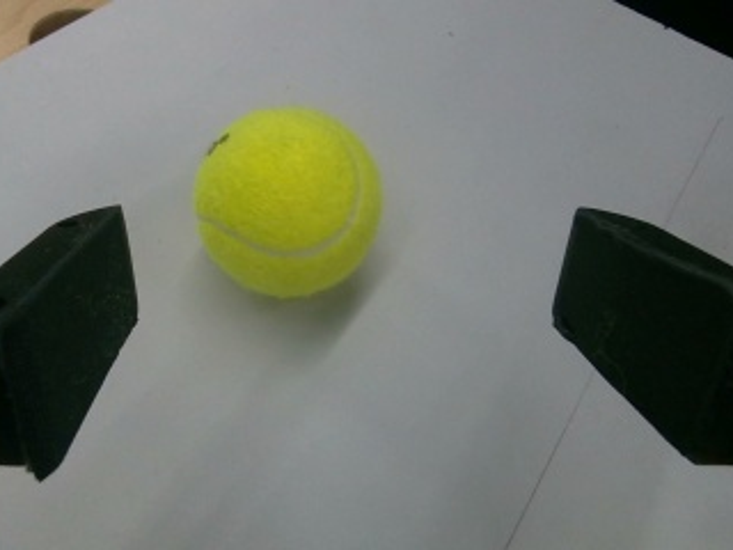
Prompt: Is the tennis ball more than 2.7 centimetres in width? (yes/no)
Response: yes

